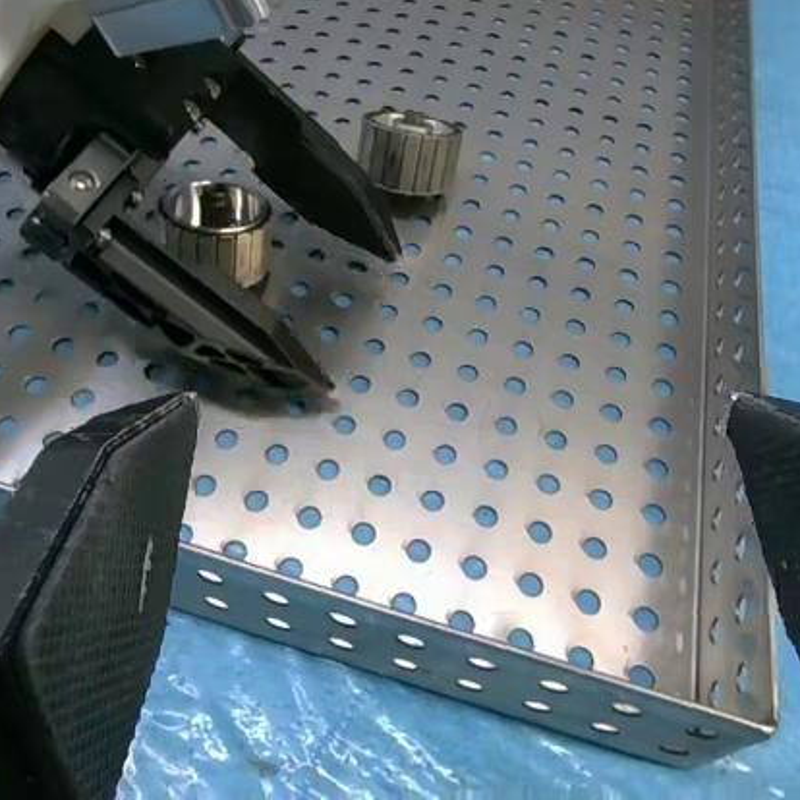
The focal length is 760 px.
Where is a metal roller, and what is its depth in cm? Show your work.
Position in the image: (410, 147)
Edge pixels: (359, 144), (454, 160)
Size in the image = sqrt((454 - 359)**2 + (160 - 144)**2) = 96 px
True size ~ 3.4 cm
Depth = focal length * true size / size in the image = 760 * 3.4 / 96 = 26.9 cm
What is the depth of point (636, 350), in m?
0.236
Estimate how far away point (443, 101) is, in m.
0.310
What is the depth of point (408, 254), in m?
0.258
